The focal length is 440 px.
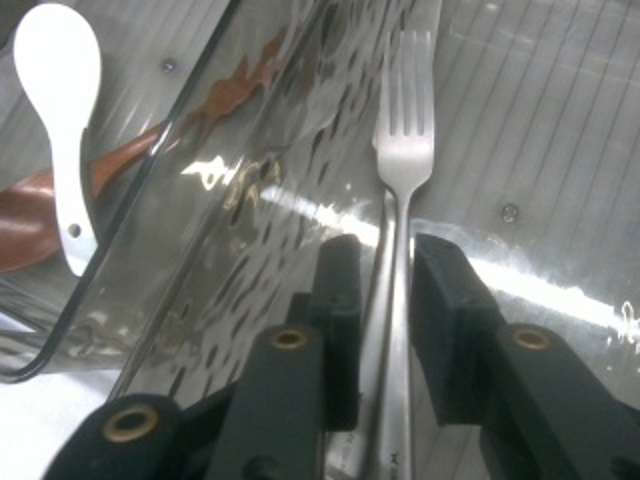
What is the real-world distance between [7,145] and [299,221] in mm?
167

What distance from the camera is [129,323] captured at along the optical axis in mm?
142

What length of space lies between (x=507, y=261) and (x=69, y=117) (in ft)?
0.672

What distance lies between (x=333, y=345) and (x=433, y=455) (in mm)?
112

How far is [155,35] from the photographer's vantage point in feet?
0.757

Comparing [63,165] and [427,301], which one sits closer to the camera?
[427,301]

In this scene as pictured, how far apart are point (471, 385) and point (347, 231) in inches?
4.45

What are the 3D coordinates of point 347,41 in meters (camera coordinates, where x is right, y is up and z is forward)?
(0.010, 0.069, 0.151)

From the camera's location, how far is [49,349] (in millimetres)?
114

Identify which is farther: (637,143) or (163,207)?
(637,143)

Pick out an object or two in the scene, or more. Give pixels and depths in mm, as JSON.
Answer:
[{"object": "fork", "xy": [403, 159], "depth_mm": 178}]

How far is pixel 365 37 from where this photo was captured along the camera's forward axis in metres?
0.166

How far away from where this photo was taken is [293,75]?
125mm

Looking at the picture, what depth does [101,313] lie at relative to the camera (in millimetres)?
126

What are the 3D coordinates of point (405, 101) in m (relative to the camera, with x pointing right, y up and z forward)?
(0.037, 0.059, 0.184)

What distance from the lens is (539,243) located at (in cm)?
16.8

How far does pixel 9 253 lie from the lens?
0.192 m

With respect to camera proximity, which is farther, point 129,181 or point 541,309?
point 129,181
